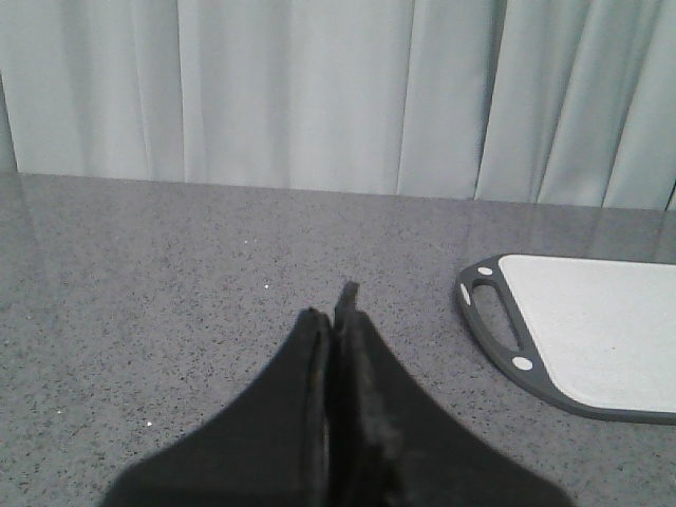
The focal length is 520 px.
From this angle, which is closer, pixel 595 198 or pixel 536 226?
pixel 536 226

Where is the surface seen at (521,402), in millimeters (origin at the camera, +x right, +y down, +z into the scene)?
(137, 130, 393)

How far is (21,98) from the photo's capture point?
73.3 cm

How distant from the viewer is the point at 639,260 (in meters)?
0.612

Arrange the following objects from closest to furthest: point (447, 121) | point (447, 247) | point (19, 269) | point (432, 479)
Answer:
point (432, 479) → point (19, 269) → point (447, 247) → point (447, 121)

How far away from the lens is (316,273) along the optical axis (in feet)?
1.813

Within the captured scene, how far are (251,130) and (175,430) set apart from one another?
1.560 feet

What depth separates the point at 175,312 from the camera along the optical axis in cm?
47.7

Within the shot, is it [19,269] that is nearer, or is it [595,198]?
[19,269]

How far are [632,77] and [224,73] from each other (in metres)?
0.548

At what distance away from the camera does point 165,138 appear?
75.1 centimetres

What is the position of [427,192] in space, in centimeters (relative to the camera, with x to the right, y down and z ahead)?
(13.1, -5.5, 76.7)

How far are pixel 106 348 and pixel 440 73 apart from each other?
51.6cm

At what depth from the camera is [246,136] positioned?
74.5 cm

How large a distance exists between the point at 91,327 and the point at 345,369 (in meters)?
0.417

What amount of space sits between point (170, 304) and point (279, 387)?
1.428 ft

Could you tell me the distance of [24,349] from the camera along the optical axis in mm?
423

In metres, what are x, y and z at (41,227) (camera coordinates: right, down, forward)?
(-0.353, -0.003, 0.621)

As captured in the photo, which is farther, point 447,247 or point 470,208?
point 470,208

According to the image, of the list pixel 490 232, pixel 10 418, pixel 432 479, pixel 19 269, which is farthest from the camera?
pixel 490 232

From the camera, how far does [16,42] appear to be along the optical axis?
0.698 m

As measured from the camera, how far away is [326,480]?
84mm

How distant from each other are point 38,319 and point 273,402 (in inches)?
18.22
